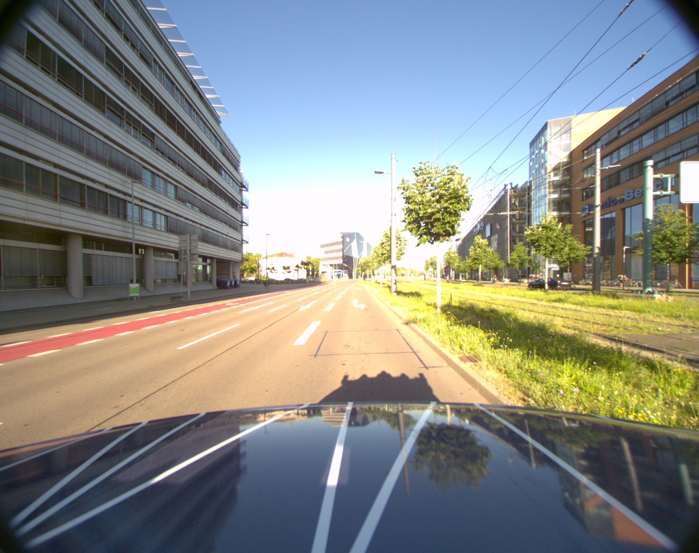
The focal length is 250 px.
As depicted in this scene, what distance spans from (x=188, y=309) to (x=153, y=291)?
9.25 meters

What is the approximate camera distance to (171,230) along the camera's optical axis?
74.8 feet

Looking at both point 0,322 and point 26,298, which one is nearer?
point 0,322

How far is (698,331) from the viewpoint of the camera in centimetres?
741

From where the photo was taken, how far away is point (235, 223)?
38604 millimetres

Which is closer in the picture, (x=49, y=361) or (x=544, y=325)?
(x=49, y=361)

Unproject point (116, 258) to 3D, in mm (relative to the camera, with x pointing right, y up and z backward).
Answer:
(-17294, 1533, -18093)

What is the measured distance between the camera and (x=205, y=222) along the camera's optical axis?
1134 inches

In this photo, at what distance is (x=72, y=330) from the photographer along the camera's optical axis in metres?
9.38

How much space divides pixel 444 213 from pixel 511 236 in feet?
218

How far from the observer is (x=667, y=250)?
2097cm

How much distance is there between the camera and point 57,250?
46.4 ft

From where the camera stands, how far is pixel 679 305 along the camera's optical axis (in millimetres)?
10811

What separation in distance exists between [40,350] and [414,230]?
11554mm

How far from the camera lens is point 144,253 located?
67.2 ft

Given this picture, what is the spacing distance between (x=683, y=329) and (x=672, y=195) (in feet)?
34.6

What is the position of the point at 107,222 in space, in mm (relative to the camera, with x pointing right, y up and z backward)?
(-15952, 3686, -16059)

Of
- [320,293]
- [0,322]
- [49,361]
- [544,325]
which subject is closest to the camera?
[49,361]

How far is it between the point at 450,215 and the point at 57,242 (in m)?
21.4

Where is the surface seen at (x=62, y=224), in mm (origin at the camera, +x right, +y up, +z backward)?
(-15697, 2980, -13345)

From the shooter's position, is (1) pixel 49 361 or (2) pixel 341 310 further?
(2) pixel 341 310

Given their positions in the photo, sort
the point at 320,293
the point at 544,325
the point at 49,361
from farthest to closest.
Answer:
1. the point at 320,293
2. the point at 544,325
3. the point at 49,361

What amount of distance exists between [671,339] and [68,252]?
26.7m
